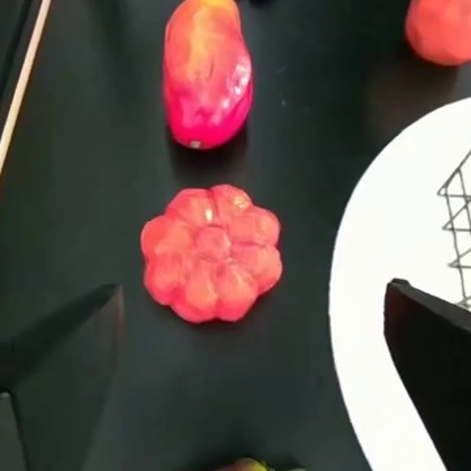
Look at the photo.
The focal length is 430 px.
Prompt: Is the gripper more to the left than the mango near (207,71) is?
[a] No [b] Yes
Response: [a] No

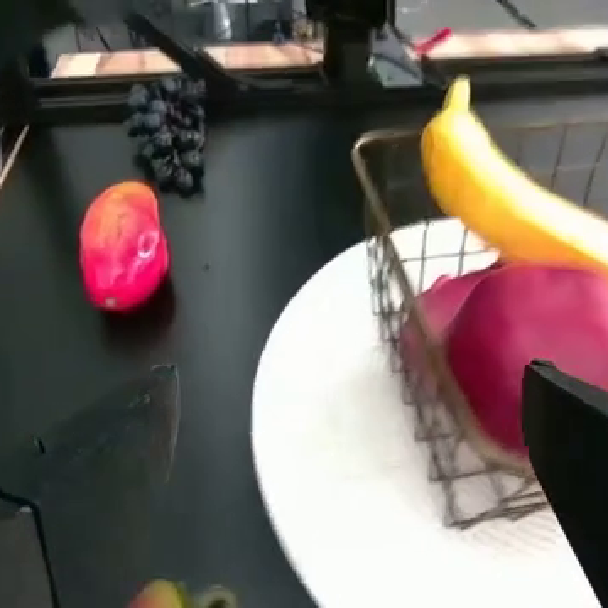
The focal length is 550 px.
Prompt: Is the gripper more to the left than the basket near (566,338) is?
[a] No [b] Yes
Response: [b] Yes

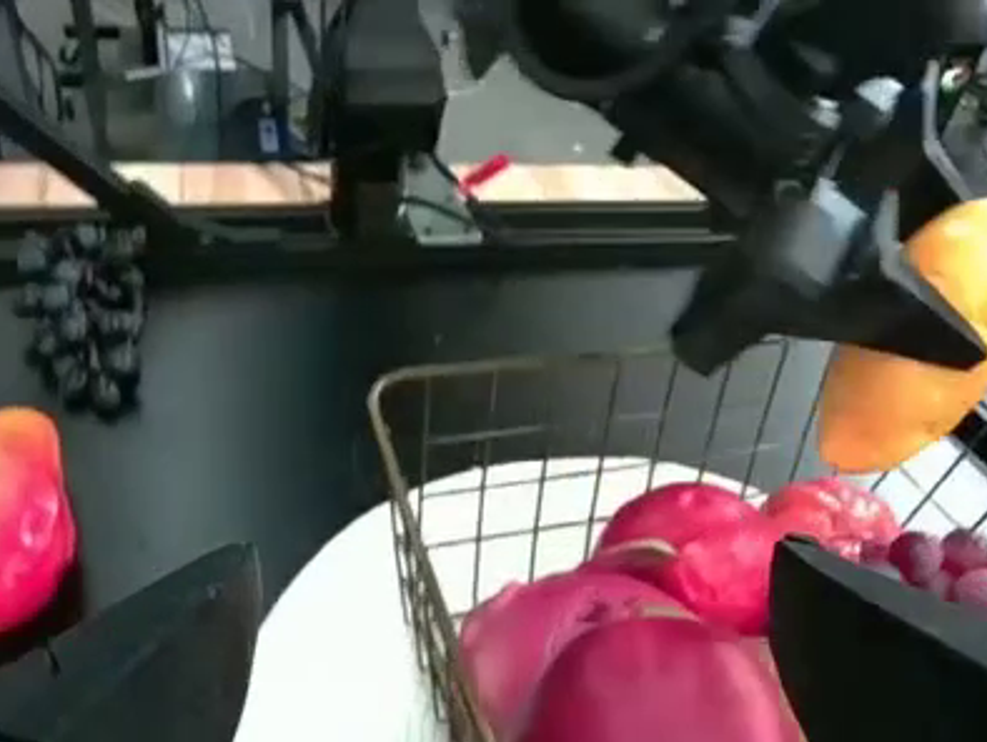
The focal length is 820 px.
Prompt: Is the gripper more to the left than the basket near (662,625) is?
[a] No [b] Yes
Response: [b] Yes

